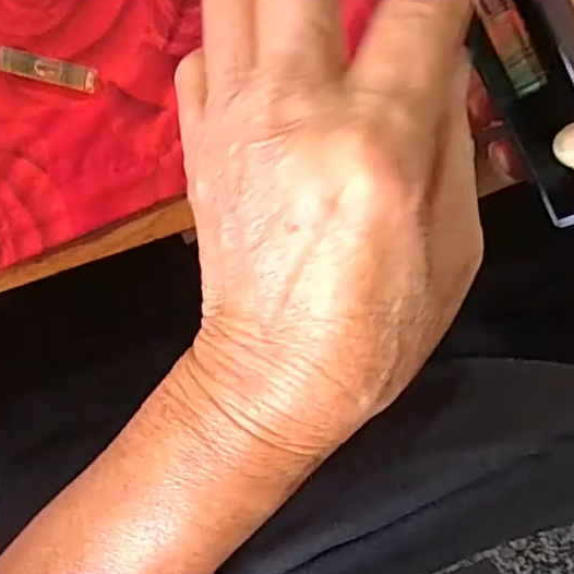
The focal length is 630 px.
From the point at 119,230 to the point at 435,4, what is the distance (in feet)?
0.521

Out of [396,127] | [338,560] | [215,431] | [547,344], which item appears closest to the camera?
[396,127]

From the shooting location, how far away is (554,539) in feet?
0.616

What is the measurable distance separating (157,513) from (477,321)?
0.213m

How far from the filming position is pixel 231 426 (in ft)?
0.590

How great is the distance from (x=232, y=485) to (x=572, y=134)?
5.71 inches

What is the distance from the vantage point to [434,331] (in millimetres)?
187

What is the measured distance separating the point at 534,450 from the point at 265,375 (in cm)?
10.4

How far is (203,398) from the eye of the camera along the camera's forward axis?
0.605 feet

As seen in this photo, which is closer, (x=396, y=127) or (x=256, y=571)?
(x=396, y=127)

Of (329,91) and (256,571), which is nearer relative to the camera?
(329,91)

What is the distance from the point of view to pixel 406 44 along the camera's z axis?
0.161 m

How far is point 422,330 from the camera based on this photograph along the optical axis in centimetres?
18.1

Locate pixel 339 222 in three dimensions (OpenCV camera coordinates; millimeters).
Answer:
(12, -16, 162)

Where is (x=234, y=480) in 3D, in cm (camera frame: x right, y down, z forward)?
(-1.6, 5.6, 17.7)

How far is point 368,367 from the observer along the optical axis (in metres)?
0.175

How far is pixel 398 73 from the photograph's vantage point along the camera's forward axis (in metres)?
0.159

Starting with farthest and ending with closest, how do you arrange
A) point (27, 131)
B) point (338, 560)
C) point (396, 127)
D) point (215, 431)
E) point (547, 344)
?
1. point (547, 344)
2. point (27, 131)
3. point (338, 560)
4. point (215, 431)
5. point (396, 127)

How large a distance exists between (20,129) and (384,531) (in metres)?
0.213

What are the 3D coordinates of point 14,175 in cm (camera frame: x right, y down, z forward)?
(-11.7, -4.8, 25.9)

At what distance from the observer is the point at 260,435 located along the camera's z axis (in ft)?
0.586

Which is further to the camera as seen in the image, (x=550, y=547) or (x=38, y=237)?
(x=38, y=237)

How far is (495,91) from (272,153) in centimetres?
10.7
